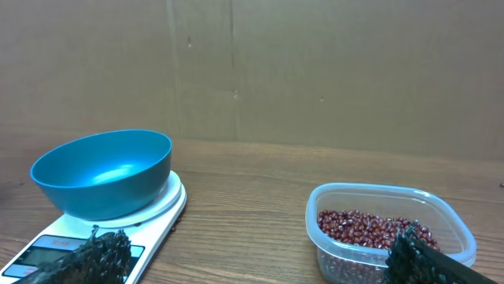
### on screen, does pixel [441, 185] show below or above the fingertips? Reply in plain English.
Pixel [441, 185] appears above the fingertips in the picture.

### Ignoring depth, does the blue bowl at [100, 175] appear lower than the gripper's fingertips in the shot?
No.

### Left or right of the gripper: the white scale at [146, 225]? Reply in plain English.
Relative to the end effector, the white scale at [146, 225] falls on the left.

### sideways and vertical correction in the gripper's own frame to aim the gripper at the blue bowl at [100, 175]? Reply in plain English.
Aligning the claw with the blue bowl at [100, 175] in the tool frame takes 25.0cm left and 13.9cm down.

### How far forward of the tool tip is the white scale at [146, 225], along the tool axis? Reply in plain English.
The approach depth from the fingertips to the white scale at [146, 225] is about 20.1cm.

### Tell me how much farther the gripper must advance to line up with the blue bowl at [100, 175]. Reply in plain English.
The along-axis distance from the fingertips to the blue bowl at [100, 175] works out to 28.5cm.

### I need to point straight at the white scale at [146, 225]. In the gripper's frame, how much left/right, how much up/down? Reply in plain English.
The in-plane displacement from the gripper axis to the white scale at [146, 225] amounts to 15.0cm left and 16.3cm down.

